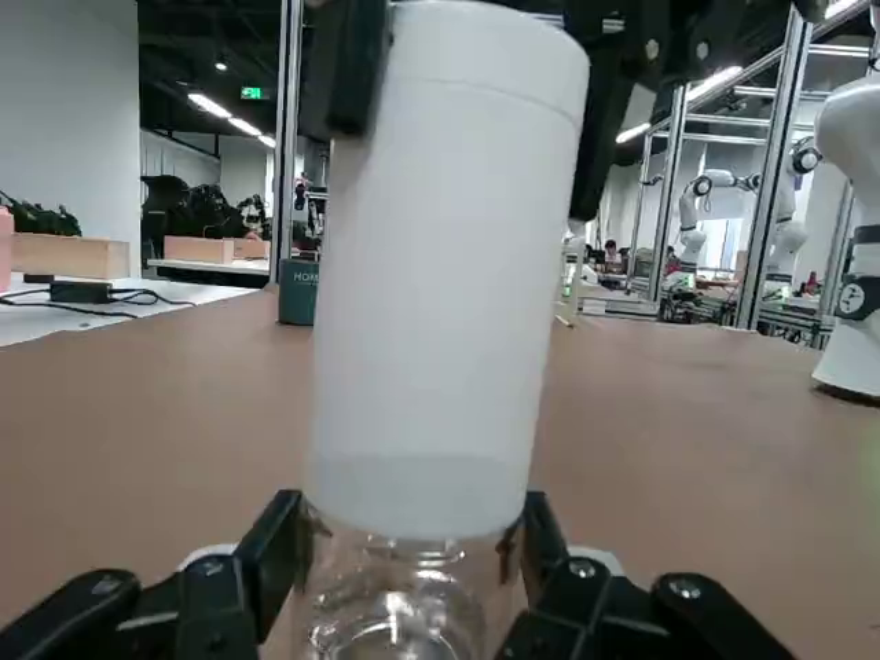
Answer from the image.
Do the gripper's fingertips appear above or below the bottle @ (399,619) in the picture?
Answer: The gripper's fingertips appear above the bottle @ (399,619) in the picture.
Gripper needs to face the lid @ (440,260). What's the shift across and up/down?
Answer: Approximately 0.3 in to the right and 2.8 in up.
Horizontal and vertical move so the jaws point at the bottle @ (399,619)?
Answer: Move 0.0 in to the left and 0.4 in down to align with the bottle @ (399,619).
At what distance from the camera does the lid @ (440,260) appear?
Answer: I'd estimate 4.4 in.
